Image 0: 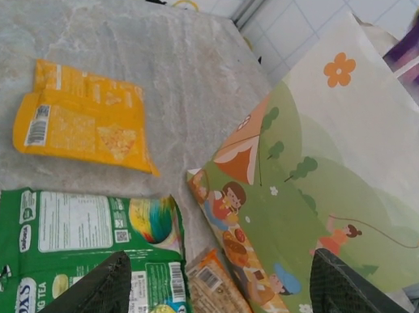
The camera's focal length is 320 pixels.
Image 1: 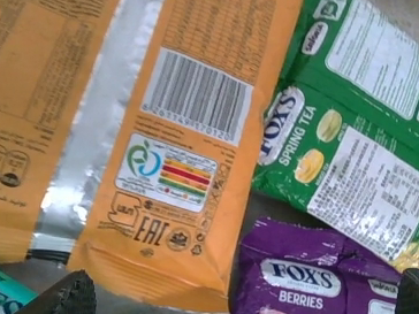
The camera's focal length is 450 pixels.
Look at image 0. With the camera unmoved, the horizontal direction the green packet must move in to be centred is right.
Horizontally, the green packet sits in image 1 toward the right.
